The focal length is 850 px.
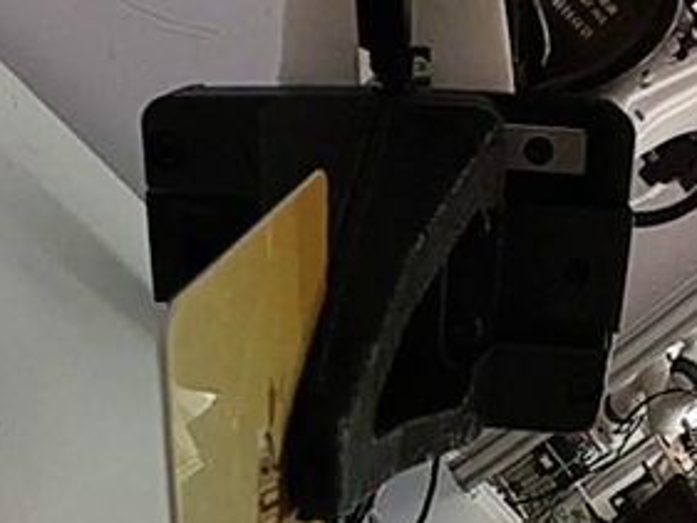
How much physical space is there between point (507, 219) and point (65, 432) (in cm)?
34.3

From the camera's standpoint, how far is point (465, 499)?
900mm

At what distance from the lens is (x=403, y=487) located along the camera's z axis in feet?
2.507

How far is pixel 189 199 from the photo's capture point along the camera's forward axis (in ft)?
0.546

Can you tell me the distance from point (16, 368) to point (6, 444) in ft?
0.195

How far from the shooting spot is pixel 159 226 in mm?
169

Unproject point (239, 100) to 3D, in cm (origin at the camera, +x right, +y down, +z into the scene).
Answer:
(-2.0, -3.1, 16.0)

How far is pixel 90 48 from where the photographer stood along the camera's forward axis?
29.13 inches

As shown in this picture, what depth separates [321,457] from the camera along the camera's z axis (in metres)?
0.100

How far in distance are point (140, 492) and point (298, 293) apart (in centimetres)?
39.1

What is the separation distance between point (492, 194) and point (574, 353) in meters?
0.041

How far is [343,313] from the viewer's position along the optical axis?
4.43 inches

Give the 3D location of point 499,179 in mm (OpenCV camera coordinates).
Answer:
(27, -15, 151)

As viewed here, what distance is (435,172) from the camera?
0.444ft

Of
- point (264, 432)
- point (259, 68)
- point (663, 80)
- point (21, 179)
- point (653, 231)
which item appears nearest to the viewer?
point (264, 432)

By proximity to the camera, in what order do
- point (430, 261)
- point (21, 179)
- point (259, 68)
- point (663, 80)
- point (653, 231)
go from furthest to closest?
1. point (653, 231)
2. point (259, 68)
3. point (21, 179)
4. point (663, 80)
5. point (430, 261)

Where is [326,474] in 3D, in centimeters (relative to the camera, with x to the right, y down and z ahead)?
(-0.2, 2.6, 10.1)

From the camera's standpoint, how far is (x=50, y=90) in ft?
2.470

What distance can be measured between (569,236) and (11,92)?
24.11 inches

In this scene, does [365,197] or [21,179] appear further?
[21,179]

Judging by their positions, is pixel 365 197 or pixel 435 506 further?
pixel 435 506

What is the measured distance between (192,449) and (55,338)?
443 millimetres

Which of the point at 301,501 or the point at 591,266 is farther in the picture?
the point at 591,266
